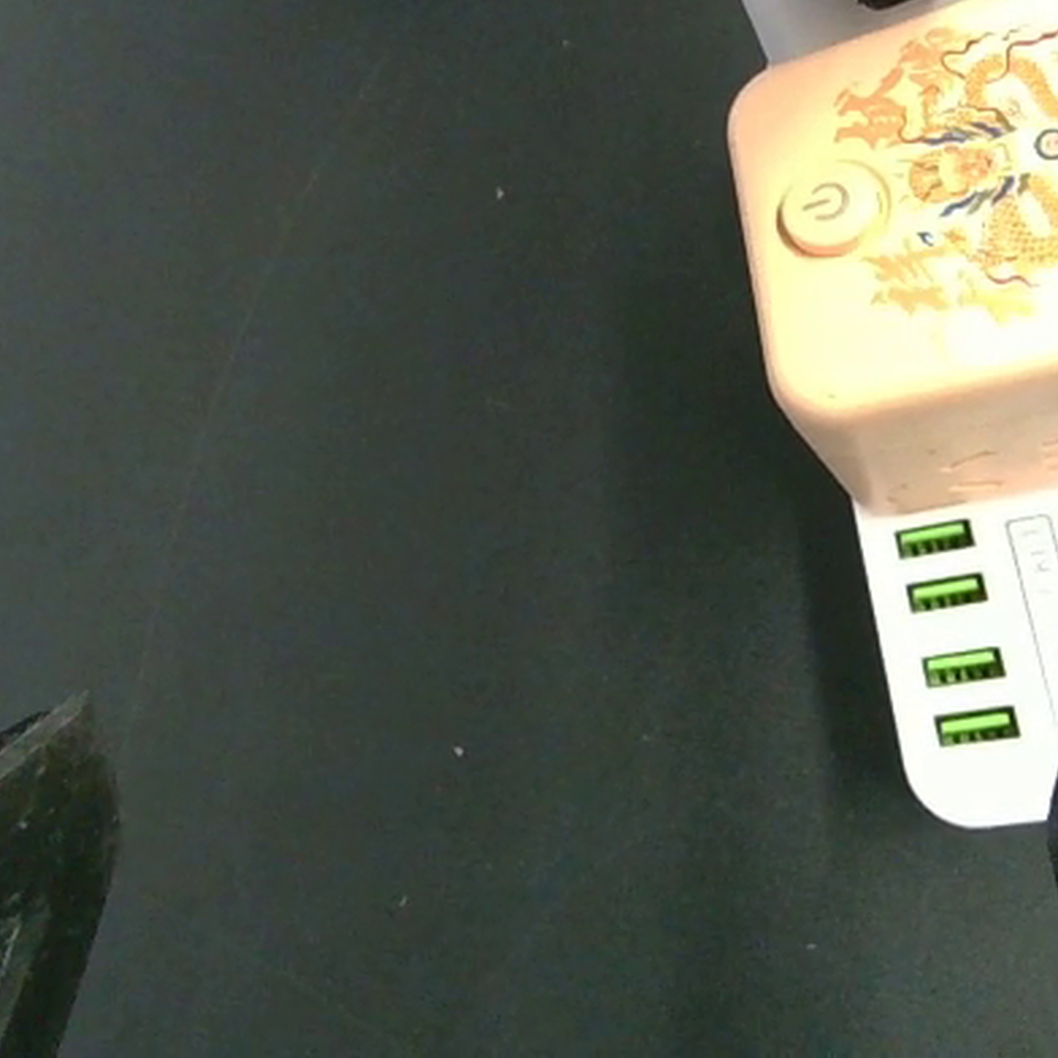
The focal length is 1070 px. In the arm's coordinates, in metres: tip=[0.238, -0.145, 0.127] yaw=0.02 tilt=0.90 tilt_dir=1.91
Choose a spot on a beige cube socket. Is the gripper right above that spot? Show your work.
Beige cube socket: at (999, 280)
Where the gripper would land: (826, 821)
Gap right in the image: about 0.042 m
Gap up in the image: about 0.059 m
Image right, in the arm's axes = (cos(yaw), sin(yaw)) = (cos(0.02), sin(0.02)) = (1.000, 0.020)
Image up, in the arm's axes = (-sin(yaw), cos(yaw)) = (-0.020, 1.000)
Move = gap right * image right + gap up * image up = 0.042 * (1.000, 0.020) + 0.059 * (-0.020, 1.000) = (0.041, 0.060) m
Target = tip + move = (0.238, -0.145) + (0.041, 0.060) = (0.279, -0.085) m
Length of the move = sqrt(0.041^2 + 0.060^2) = 0.073 m
Lined up (within 0.02 m)? 0.073 >= 0.02, so no
